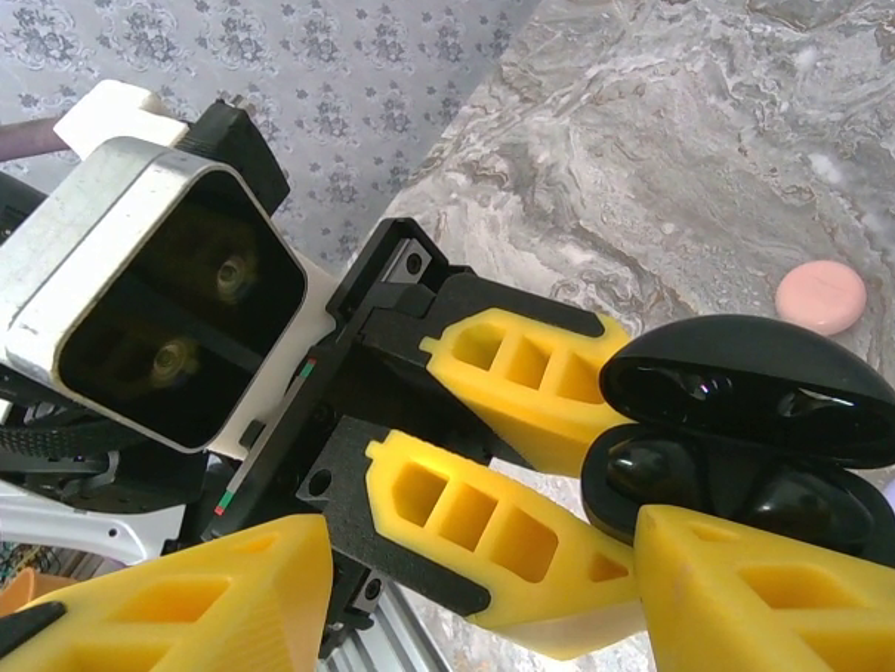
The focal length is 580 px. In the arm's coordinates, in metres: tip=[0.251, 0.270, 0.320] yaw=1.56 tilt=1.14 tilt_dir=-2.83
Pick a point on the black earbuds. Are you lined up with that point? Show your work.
Black earbuds: at (651, 472)
Going straight down, the gripper lands at: (528, 552)
Offset right in the picture ≈ 0.025 m
Offset up in the picture ≈ 0.008 m
Picture right, in the arm's axes = (cos(yaw), sin(yaw)) = (cos(1.56), sin(1.56)) = (0.011, 1.000)
Picture up, in the arm's axes = (-sin(yaw), cos(yaw)) = (-1.000, 0.011)
Move = offset right × picture right + offset up × picture up = 0.025 × (0.011, 1.000) + 0.008 × (-1.000, 0.011) = (-0.008, 0.025) m
Target = tip + move = (0.251, 0.270) + (-0.008, 0.025) = (0.243, 0.295) m
Distance to move = √((-0.008)² + 0.025²) = 0.026 m
Lined up (within 0.02 m)? 0.026 ≥ 0.02, so no
